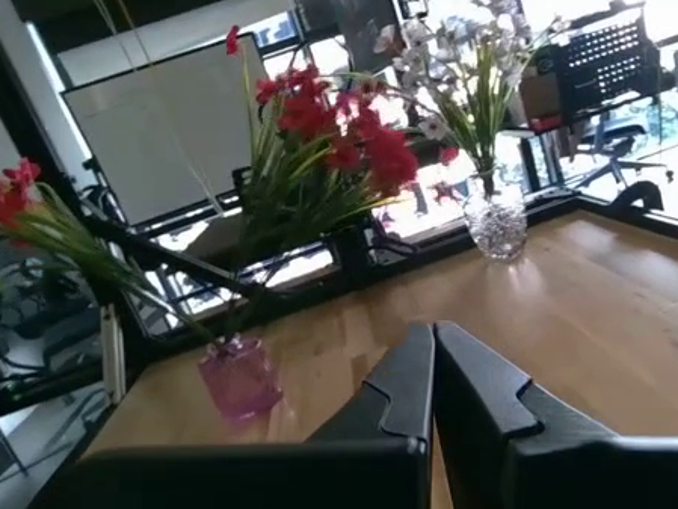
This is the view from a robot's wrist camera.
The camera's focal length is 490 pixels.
how far point 302,373 from point 532,100
(Unit: cm) Digits only.
209.6

how far point 677,284 from point 27,168
(Unit: cm) Digits only.
60.9

how far point 248,316 from point 452,326
(Unit: cm) Digits only.
70.6

Find the distance between point 452,326 and the camera. (Unit: cm) Digits only.
9.8

depth from camera for point 186,43
(Unit: cm) Digits only.
344.7

